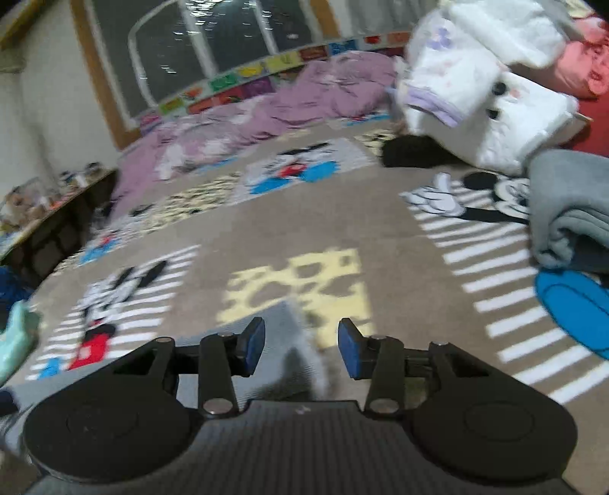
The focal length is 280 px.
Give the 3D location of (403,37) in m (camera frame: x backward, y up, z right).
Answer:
(-1.142, 1.206, 0.560)

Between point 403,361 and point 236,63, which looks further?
point 236,63

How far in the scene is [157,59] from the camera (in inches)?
47.43

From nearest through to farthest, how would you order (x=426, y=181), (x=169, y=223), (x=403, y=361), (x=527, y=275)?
(x=403, y=361), (x=527, y=275), (x=426, y=181), (x=169, y=223)

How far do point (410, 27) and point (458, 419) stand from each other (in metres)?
1.770

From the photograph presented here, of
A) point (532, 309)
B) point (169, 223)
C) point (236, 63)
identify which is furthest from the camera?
point (236, 63)

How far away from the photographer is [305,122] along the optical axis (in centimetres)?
111.4

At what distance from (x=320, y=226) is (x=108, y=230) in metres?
0.853

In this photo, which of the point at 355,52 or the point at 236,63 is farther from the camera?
the point at 236,63

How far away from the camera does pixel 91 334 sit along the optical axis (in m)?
0.309

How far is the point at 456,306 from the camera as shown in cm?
19.0

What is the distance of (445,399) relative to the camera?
0.054 metres

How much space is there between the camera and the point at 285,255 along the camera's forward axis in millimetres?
325

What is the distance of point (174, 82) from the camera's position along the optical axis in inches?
51.12

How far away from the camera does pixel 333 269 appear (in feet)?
0.909

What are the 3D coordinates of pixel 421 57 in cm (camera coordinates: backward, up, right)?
(-31.1, 29.1, 17.5)

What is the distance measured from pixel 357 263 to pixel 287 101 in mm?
1170

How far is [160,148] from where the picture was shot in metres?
1.260

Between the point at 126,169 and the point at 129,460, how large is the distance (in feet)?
5.804

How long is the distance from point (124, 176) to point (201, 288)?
1.493m

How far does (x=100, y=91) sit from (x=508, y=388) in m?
2.130

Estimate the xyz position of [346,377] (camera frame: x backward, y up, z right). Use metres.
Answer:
(-0.163, -0.074, 0.028)
